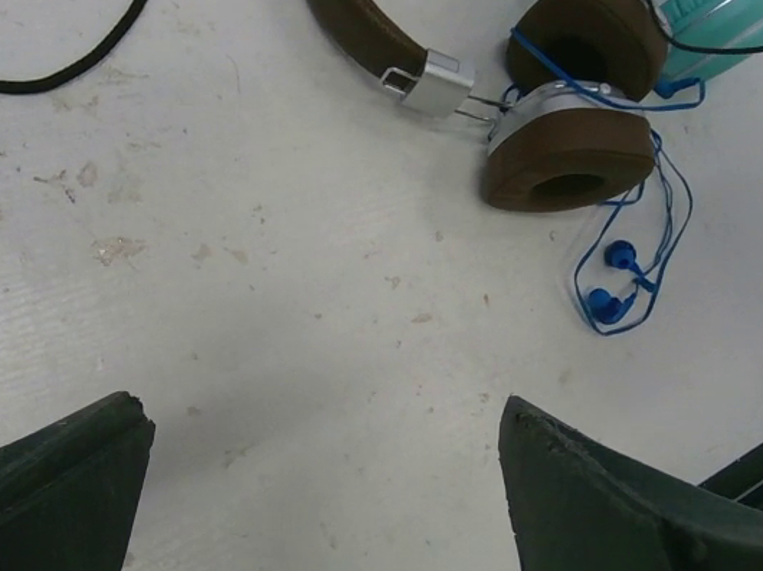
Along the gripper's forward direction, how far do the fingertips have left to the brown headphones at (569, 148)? Approx. 6.5in.
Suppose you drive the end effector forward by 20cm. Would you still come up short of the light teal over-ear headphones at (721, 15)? yes
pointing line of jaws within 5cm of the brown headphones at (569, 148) no
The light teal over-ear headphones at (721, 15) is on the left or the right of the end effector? Confirmed: right.
